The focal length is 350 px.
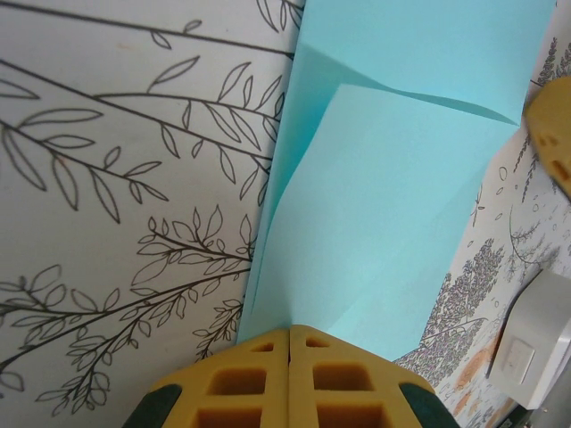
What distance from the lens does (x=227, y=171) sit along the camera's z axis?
65 mm

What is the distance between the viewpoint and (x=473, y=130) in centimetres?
10.7

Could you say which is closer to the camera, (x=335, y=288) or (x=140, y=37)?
(x=140, y=37)

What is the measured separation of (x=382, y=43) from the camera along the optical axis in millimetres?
74

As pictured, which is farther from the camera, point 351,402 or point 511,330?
point 511,330

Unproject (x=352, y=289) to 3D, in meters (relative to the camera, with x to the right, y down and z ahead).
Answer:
(0.021, 0.022, 0.102)

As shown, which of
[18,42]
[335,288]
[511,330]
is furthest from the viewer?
[511,330]

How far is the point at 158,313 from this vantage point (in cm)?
6.7

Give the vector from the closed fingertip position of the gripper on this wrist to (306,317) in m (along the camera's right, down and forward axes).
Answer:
(0.005, -0.007, 0.001)

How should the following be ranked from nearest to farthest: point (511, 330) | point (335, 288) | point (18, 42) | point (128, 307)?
point (18, 42), point (128, 307), point (335, 288), point (511, 330)

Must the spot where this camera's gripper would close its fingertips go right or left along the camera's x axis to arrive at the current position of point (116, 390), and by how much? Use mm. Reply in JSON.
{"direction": "left", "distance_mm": 34}

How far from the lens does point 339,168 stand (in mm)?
80

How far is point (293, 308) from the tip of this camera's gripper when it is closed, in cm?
1.2

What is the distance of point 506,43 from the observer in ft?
0.332

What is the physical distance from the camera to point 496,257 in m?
0.170

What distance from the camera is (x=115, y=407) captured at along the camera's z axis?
0.229 ft

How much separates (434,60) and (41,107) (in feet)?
0.273

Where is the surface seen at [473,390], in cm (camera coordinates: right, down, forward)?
(13.6, 12.6, 24.7)

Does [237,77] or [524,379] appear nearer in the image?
[237,77]

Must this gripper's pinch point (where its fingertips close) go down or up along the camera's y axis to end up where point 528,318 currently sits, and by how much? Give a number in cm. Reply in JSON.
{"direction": "down", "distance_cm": 2.9}

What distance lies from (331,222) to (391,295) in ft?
0.161

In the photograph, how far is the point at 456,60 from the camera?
0.090 metres

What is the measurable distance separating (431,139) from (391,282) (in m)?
0.047

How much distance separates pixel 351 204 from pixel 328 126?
0.072 feet

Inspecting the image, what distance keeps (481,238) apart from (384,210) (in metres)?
0.080

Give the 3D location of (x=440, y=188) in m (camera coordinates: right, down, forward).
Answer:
(0.050, -0.008, 0.110)

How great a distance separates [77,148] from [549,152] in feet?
0.496
